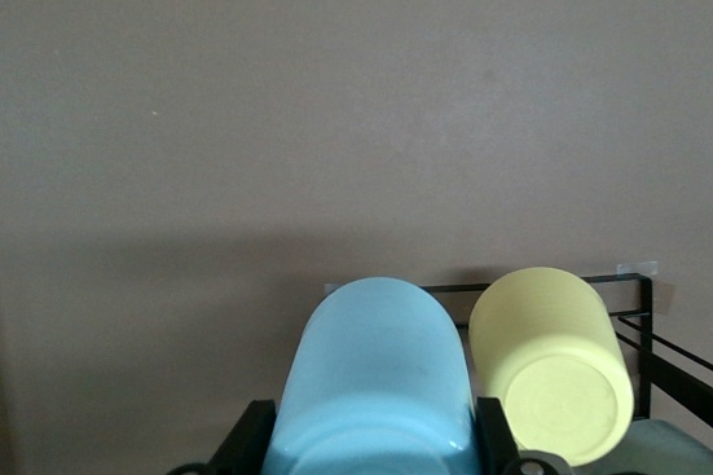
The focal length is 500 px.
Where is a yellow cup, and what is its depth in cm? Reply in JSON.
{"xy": [542, 341], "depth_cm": 20.2}
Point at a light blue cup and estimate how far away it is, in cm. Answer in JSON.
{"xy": [370, 457], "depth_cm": 11.8}
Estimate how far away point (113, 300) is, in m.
0.333
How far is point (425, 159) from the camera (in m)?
0.343
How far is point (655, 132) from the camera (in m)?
0.357
